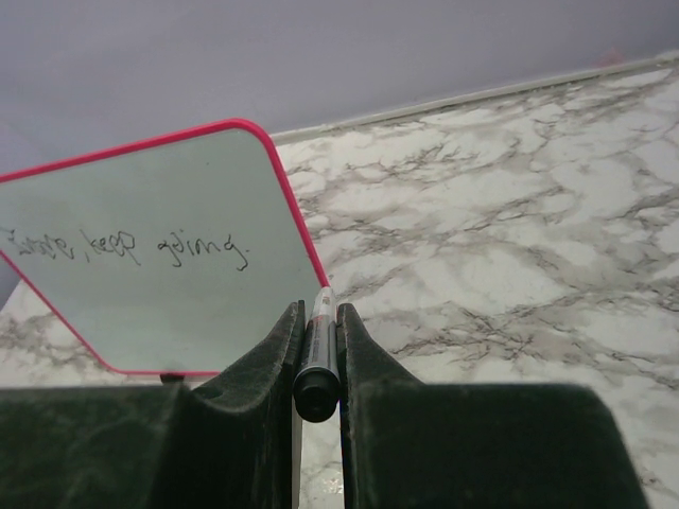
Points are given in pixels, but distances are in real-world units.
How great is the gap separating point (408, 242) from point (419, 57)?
0.984 ft

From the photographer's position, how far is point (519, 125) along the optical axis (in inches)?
22.75

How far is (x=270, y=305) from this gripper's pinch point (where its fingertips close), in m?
0.251

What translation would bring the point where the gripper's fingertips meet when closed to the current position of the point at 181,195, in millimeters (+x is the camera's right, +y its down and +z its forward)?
(-123, -69, 182)

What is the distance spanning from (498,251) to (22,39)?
81.3 centimetres

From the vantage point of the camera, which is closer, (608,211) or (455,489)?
(455,489)

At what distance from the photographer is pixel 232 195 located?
0.321 m

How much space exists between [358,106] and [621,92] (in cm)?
38.2

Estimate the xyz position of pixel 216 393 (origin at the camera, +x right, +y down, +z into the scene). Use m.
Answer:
(-0.022, 0.024, 0.072)

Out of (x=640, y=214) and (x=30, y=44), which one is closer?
(x=640, y=214)

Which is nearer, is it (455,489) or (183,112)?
(455,489)

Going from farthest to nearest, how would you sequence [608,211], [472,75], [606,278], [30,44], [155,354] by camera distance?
[30,44] > [472,75] > [155,354] > [608,211] > [606,278]

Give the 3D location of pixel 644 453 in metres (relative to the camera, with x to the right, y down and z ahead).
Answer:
(0.243, 0.158, 0.331)

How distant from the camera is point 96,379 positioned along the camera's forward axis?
574 mm

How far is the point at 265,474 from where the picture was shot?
0.207 feet

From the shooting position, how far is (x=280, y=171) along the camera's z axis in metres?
0.300

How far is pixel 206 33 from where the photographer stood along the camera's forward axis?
2.073ft

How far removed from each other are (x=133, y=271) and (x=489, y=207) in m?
0.411

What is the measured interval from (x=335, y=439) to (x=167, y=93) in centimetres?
64.4

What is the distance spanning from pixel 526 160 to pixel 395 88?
253 millimetres

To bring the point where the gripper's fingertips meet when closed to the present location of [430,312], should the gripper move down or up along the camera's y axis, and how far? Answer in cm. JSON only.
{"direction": "down", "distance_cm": 4.1}

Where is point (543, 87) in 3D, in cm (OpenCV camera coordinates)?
(29.5, -25.0, 60.5)

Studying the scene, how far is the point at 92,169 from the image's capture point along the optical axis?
334mm

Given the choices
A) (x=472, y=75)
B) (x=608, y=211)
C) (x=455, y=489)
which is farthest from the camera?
(x=472, y=75)

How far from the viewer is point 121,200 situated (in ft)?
1.144

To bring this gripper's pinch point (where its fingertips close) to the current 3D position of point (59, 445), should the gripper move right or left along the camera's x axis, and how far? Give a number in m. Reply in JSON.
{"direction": "left", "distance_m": 0.016}

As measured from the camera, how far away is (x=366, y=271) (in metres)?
0.524
